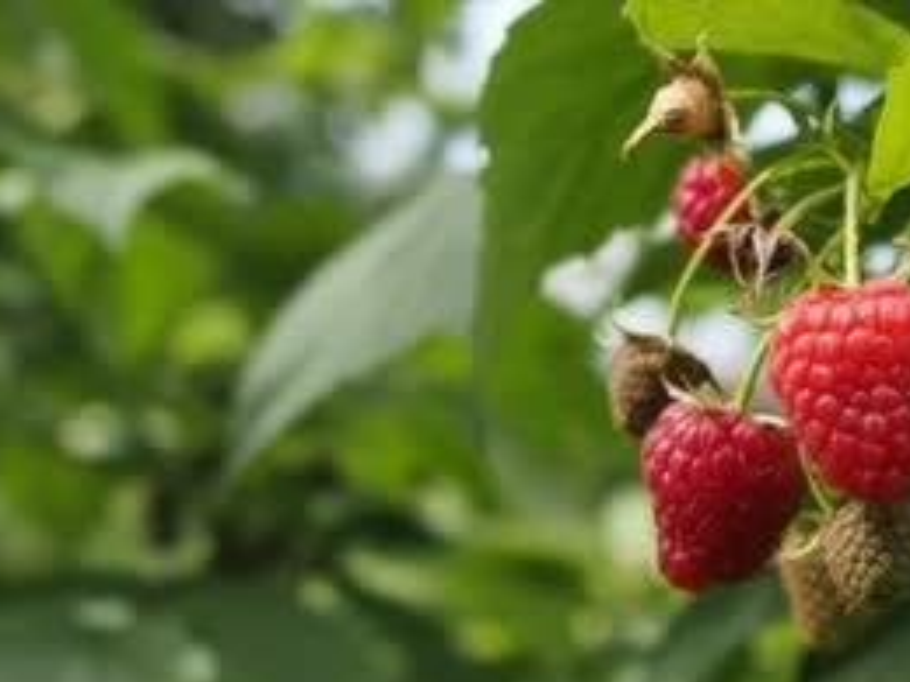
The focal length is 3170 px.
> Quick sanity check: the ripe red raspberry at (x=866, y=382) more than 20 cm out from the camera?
yes
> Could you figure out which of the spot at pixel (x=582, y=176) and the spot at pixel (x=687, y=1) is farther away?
the spot at pixel (x=582, y=176)
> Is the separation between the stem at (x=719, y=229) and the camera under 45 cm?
yes
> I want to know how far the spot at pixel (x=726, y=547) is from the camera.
33.5 cm
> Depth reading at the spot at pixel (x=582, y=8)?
34.9 cm
